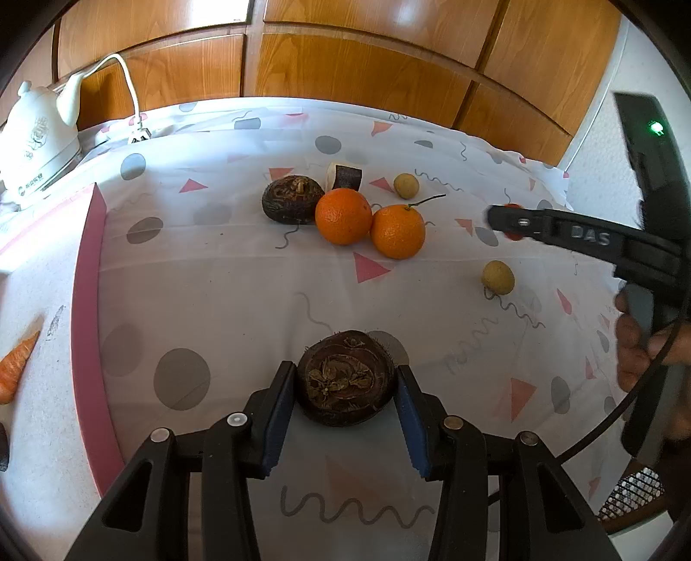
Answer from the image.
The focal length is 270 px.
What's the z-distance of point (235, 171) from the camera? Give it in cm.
21.2
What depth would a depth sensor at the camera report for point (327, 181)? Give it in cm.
20.3
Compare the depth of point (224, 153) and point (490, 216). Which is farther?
point (224, 153)
